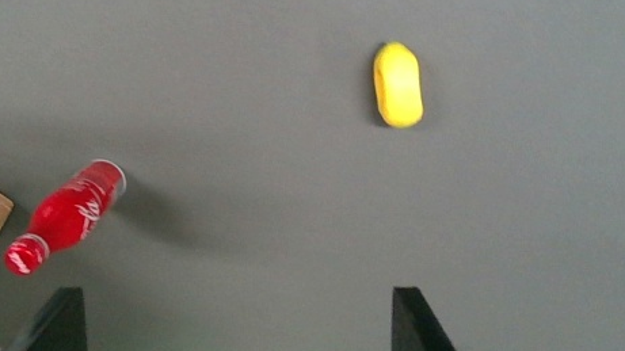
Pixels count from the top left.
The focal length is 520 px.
- Is the breadth of the bottle at (x=71, y=212) smaller than 8 centimetres? (yes/no)
- Yes
